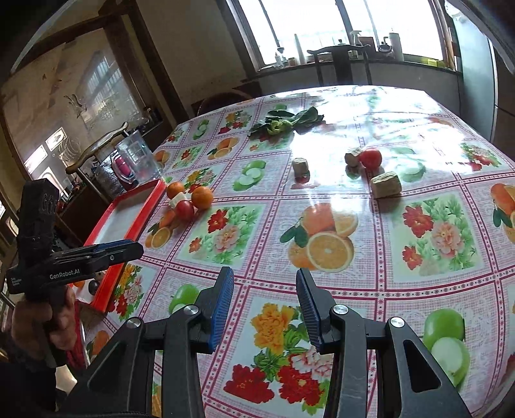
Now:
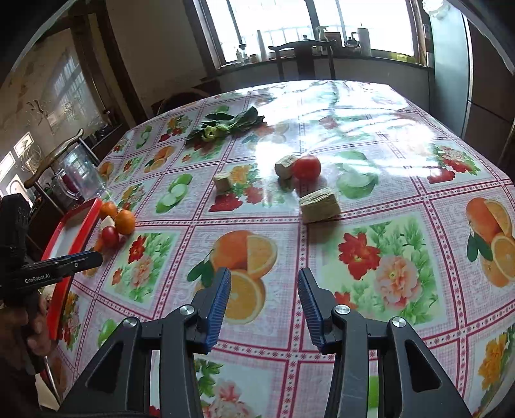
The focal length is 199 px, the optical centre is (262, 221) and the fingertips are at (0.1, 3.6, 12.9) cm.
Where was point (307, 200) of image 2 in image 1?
[378, 179]
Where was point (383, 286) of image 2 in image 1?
[438, 241]
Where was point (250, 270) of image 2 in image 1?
[338, 231]
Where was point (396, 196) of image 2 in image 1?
[439, 181]
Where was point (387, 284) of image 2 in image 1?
[440, 240]
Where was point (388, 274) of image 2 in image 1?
[440, 233]
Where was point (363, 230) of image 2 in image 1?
[419, 203]
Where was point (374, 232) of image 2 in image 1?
[427, 205]
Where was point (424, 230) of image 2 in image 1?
[461, 204]
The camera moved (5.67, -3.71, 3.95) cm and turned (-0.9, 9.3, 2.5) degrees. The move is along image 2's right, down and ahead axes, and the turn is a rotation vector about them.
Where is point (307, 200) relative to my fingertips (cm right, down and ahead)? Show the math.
Match in image 1: (378, 179)
Lens distortion: too large to triangulate
Depth ~ 17.3 cm
Right of the camera = (x - centre x) * depth / focal length = (307 - 262) * 17.3 / 199 = 3.9 cm
Down from the camera = (y - centre y) * depth / focal length = (200 - 221) * 17.3 / 199 = -1.8 cm
From the fingertips = (right, down, depth) - fingertips = (3.9, -1.8, 17.3) - (0.1, 3.6, 12.9) = (3.8, -5.4, 4.4) cm
Would the fingertips close on that exact spot? no
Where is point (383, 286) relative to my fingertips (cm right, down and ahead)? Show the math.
Match in image 1: (438, 241)
Lens distortion: too large to triangulate
Depth ~ 12.1 cm
Right of the camera ~ 8.9 cm
Down from the camera ~ 4.8 cm
From the fingertips = (right, down, depth) - fingertips = (8.9, 4.8, 12.1) - (0.1, 3.6, 12.9) = (8.8, 1.2, -0.8) cm
Would the fingertips close on that exact spot? no
